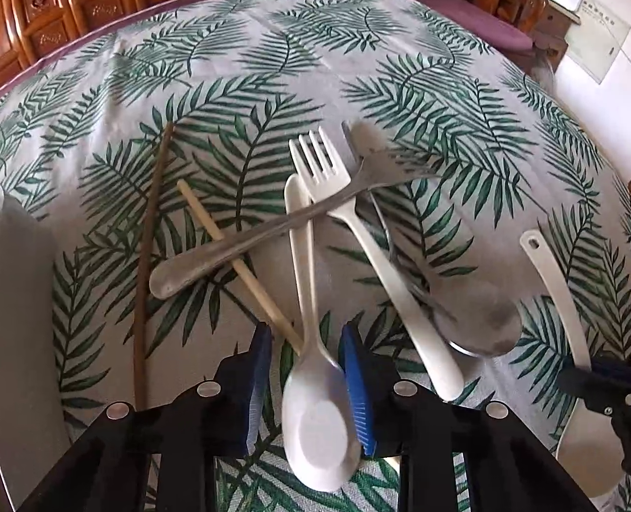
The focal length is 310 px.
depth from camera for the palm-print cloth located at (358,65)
23.7cm
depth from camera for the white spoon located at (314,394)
10.5cm
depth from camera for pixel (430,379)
12.6cm
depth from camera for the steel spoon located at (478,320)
13.1cm
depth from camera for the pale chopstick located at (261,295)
13.8cm
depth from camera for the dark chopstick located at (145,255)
14.5cm
